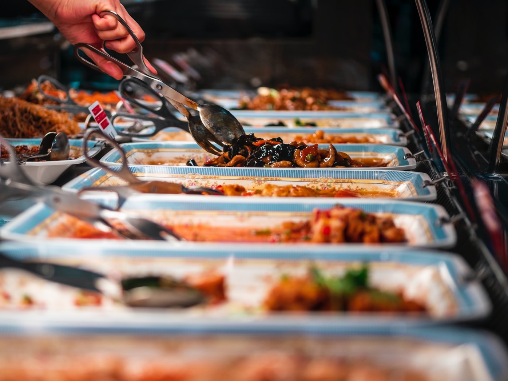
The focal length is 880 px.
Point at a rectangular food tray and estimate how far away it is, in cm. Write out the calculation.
Location: (246, 215)
Edges: (9, 222), (452, 225)
Apparent span = √((452 − 9)² + (225 − 222)²) = 443 px
Real span ≈ 39.8 cm
Distance = focal length × real span / apparent span = 880 × 39.8 / 443 = 79.1 cm
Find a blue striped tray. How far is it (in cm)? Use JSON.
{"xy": [237, 274], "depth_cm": 66.9}
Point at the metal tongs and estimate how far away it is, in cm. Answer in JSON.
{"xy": [56, 194], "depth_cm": 71.2}
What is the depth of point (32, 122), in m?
1.094
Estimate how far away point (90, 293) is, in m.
0.638
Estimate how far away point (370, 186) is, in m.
0.903
